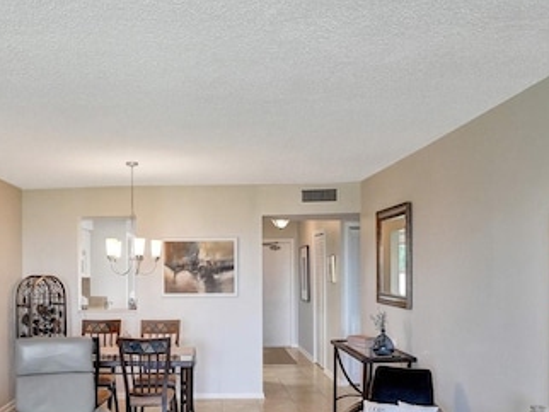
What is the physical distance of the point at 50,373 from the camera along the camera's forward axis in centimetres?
343

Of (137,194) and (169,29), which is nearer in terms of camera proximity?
(169,29)

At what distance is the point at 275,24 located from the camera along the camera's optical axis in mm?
2188

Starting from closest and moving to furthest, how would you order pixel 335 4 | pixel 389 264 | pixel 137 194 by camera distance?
pixel 335 4, pixel 389 264, pixel 137 194

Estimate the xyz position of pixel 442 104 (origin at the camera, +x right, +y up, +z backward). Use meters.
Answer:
(0.98, 0.58, -3.36)

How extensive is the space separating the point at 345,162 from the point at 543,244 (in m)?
2.40

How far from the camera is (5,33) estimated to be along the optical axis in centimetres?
211

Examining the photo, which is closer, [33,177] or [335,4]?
[335,4]

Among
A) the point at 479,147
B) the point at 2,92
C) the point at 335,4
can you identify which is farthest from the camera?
the point at 479,147

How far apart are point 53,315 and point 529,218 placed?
4912 millimetres

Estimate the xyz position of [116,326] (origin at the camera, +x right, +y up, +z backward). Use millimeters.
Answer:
(-1794, -1367, -5622)

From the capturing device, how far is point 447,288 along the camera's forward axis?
3.96 meters

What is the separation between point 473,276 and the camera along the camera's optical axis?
359 cm

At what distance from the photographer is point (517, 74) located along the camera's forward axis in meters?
2.88

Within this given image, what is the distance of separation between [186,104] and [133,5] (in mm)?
1166

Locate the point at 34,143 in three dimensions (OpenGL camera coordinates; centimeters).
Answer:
(-185, 47, -389)

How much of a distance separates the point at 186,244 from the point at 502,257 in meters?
3.74

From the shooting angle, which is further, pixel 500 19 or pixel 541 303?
pixel 541 303

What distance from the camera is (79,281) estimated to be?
19.4ft

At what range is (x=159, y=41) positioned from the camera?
2271mm

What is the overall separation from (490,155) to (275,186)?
3.15m

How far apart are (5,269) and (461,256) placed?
15.0 ft

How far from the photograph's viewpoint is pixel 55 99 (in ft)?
9.56
